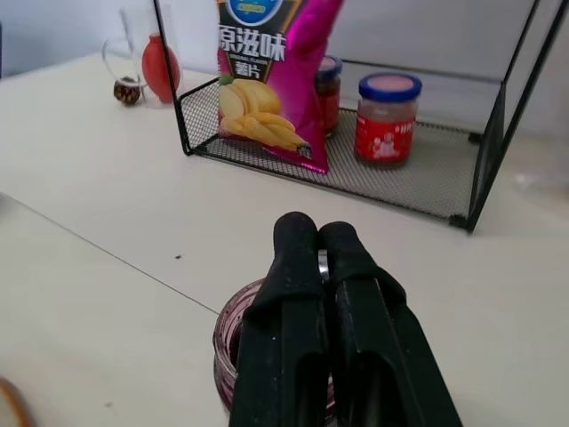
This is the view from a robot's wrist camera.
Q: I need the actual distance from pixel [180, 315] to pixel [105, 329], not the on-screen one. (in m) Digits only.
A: 0.047
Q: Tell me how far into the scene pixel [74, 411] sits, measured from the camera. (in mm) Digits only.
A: 181
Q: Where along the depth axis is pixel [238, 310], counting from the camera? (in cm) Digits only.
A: 13.4
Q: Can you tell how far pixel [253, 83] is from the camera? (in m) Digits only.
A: 0.314
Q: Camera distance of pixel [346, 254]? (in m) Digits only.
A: 0.075
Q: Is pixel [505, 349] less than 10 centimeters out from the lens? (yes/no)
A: No
